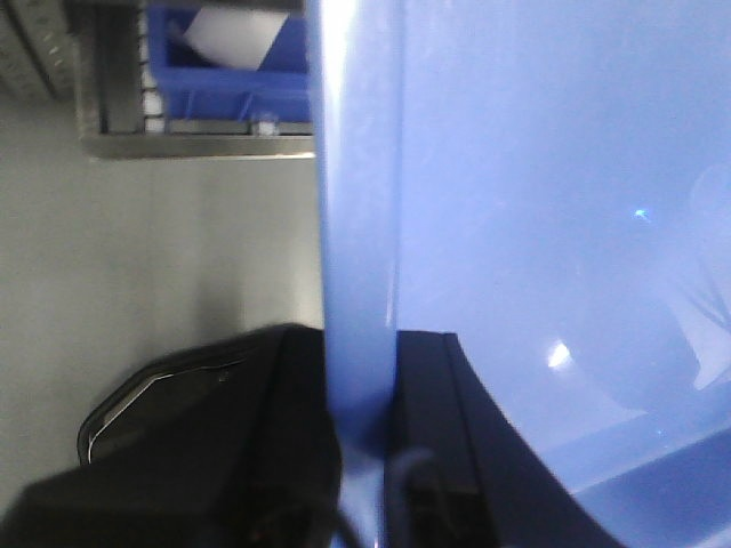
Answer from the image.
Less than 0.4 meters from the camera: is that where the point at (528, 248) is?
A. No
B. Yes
B
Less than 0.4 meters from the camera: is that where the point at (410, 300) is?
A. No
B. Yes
B
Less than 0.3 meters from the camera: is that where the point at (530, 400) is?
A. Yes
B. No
A
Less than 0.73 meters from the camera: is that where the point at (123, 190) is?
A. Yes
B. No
B
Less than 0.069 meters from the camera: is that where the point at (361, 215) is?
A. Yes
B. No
B
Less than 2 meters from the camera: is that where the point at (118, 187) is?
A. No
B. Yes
B
